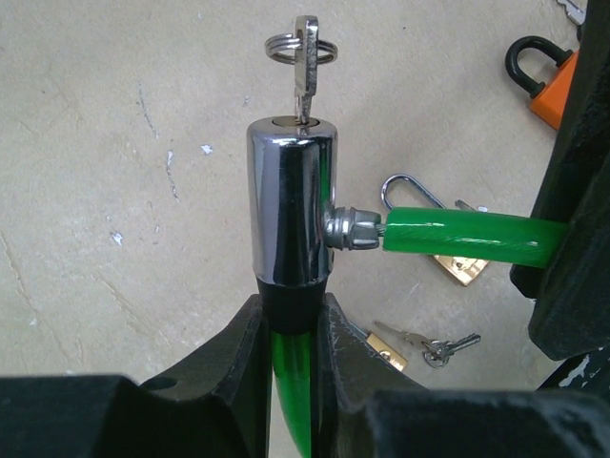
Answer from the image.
- greater camera distance (the spot at <228, 54>, the spot at <260, 260>): spot at <228, 54>
- the spot at <10, 24> or the spot at <302, 166> nearer camera: spot at <302, 166>
- camera proximity the spot at <290, 211> vs the spot at <192, 248>: spot at <290, 211>
- the spot at <87, 197> z distance from camera (centimetres): 23.5
- the spot at <302, 166> to the spot at <260, 260> dist (centimetres): 2.8
- the spot at <192, 248> to the spot at <87, 197> dist (centimetres): 6.7
